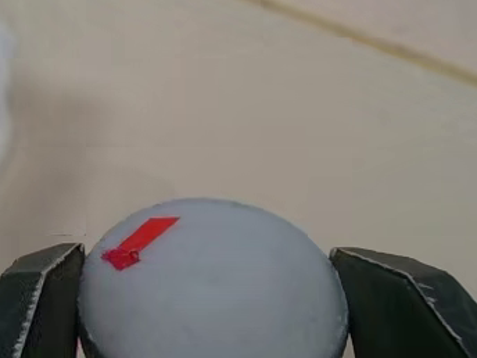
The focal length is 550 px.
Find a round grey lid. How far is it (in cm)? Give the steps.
Location: (217, 325)
Endpoints: (79, 319), (347, 319)
Apparent span = 347 − 79 = 268 px
Physical span ≈ 4.4 cm
Depth = focal length × physical span ÷ apparent span = 550 × 4.4 ÷ 268 = 9.0 cm
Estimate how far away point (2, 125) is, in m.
0.20
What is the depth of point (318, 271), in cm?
9.5
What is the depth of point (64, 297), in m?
0.09
